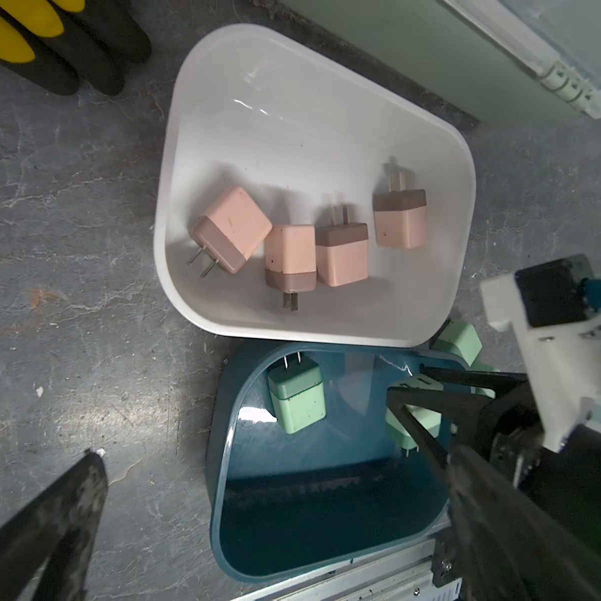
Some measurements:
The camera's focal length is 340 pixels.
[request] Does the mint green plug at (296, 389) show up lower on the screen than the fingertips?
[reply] no
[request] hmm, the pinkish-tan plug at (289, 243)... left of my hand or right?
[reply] right
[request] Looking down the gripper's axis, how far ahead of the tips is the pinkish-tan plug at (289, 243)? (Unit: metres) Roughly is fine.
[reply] around 0.17 m
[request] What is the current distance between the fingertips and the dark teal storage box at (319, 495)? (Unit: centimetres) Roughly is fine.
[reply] around 26 cm
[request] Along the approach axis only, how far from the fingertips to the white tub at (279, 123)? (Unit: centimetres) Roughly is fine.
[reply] around 23 cm
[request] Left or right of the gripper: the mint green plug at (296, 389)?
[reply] right
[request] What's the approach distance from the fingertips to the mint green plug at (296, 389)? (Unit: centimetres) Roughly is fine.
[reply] around 15 cm
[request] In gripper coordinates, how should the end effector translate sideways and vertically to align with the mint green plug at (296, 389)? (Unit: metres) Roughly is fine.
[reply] 0.02 m right, then 0.10 m down
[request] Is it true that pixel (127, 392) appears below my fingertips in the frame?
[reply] no
